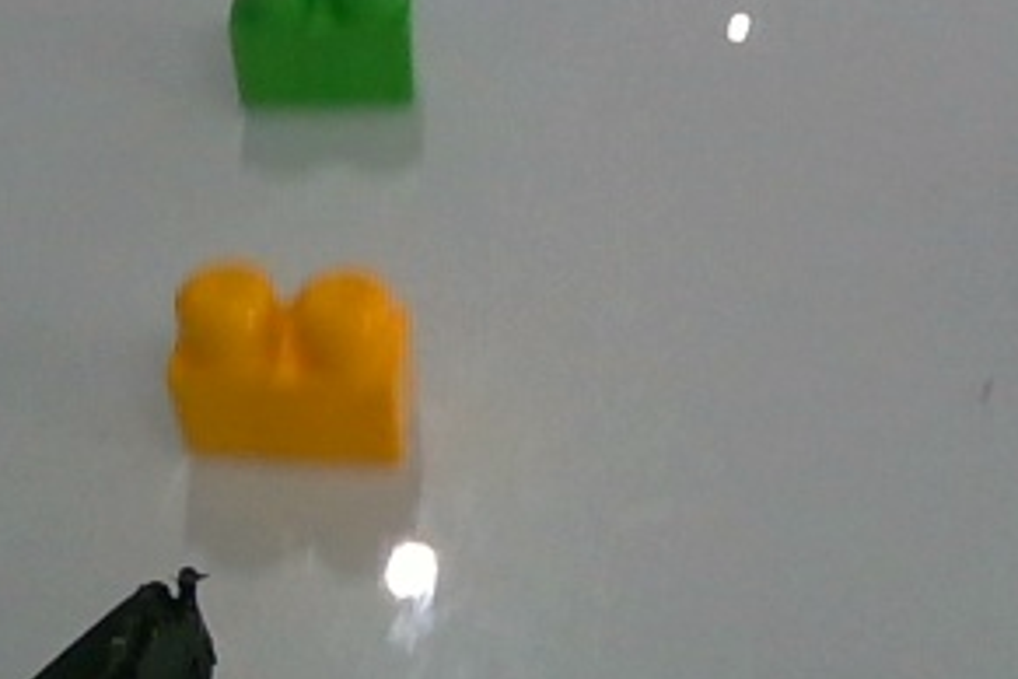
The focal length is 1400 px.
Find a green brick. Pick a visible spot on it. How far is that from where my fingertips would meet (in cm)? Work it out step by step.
Where the fingertips would meet: pixel (724, 559), depth ≈ 10.2 cm
Green brick: pixel (316, 43), depth ≈ 49.1 cm
Forward = object depth - fingertip depth = 49.1 - 10.2 = 38.9 cm
Right of the fingertips ≈ -10.9 cm
Down from the fingertips ≈ -9.9 cm
Distance = √(forward² + right² + down²) = √(38.9² + (-10.9)² + (-9.9)²) = 41.6 cm
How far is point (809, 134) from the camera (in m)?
0.526
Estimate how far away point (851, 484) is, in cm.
41.5
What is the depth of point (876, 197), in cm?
50.3
